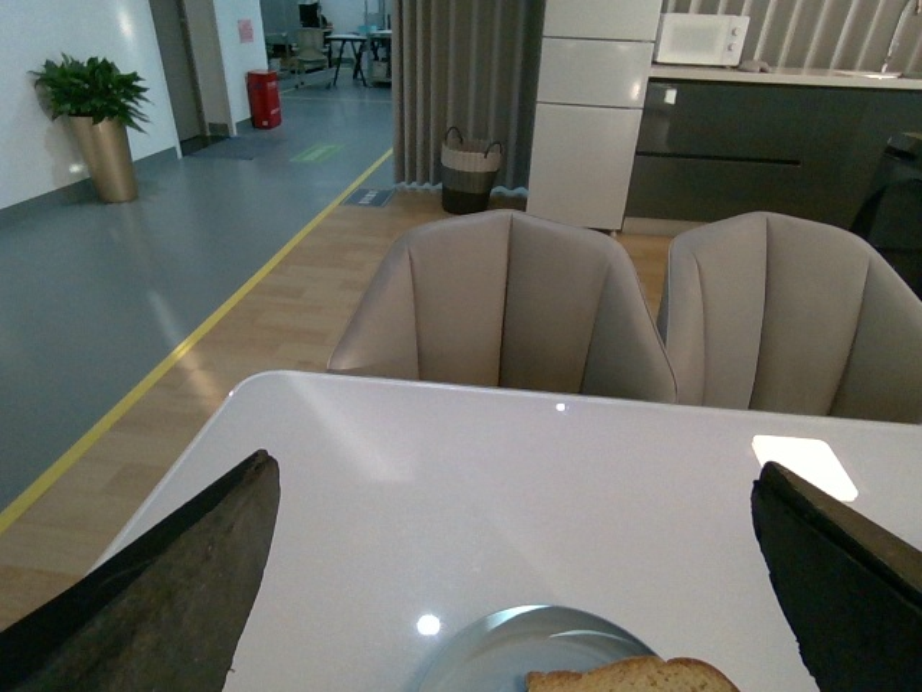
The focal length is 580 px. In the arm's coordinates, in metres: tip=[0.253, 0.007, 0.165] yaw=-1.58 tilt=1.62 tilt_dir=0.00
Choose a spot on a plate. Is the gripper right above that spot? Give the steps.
Plate: at (481, 645)
Going straight down, the gripper lands: below the picture
Error right in the picture ≈ 0.017 m
Error up in the picture ≈ 0.203 m
Picture right, in the arm's axes = (cos(yaw), sin(yaw)) = (cos(-1.58), sin(-1.58)) = (-0.009, -1.000)
Picture up, in the arm's axes = (-sin(yaw), cos(yaw)) = (1.000, -0.009)
Move = error right × picture right + error up × picture up = 0.017 × (-0.009, -1.000) + 0.203 × (1.000, -0.009) = (0.203, -0.019) m
Target = tip + move = (0.253, 0.007) + (0.203, -0.019) = (0.456, -0.012) m
Length of the move = √(0.203² + (-0.019)²) = 0.204 m
Lined up (within 0.02 m)? 0.204 ≥ 0.02, so no
